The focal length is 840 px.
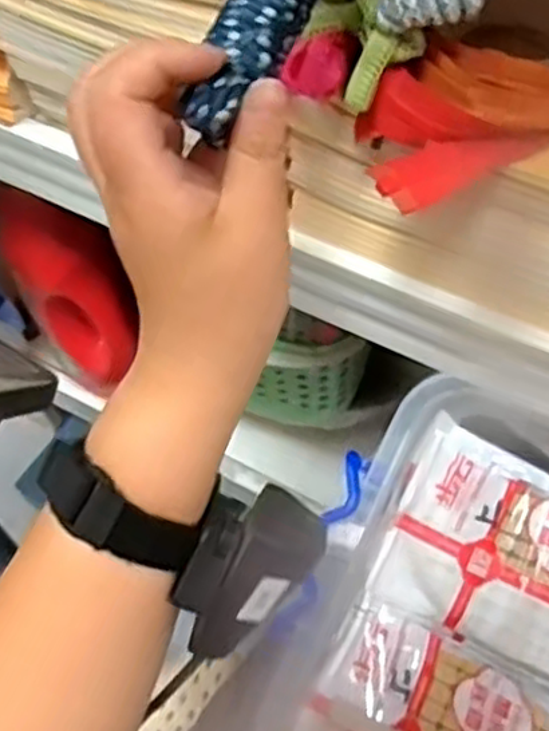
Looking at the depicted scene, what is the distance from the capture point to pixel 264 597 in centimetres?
33.6

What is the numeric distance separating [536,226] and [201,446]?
193mm

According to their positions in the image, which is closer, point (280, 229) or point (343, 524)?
point (280, 229)

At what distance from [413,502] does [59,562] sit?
210mm

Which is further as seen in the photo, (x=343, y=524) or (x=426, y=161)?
(x=343, y=524)

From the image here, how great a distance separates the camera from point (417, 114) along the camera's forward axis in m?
0.371

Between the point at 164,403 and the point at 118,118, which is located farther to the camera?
the point at 164,403

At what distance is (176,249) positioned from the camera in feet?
0.956

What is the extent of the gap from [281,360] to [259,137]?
42.3 centimetres

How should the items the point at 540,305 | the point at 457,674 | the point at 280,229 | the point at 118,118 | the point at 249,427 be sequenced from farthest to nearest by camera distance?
the point at 249,427 → the point at 457,674 → the point at 540,305 → the point at 280,229 → the point at 118,118

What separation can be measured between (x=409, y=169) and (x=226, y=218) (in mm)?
109

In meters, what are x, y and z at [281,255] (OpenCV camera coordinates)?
(0.003, -0.041, 0.307)

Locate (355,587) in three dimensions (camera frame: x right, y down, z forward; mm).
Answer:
(43, 116, 456)

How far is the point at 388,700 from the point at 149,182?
1.055 feet

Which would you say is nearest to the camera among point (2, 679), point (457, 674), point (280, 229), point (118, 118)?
point (118, 118)

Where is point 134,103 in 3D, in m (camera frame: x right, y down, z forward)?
(-0.046, -0.086, 0.269)

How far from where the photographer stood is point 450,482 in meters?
0.484

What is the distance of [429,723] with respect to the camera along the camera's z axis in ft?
1.540

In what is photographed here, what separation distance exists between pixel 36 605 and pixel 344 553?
0.555 ft

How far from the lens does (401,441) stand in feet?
1.550

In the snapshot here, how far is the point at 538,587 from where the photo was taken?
48.7 centimetres

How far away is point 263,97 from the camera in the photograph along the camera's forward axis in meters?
0.291

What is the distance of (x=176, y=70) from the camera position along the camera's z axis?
0.917ft
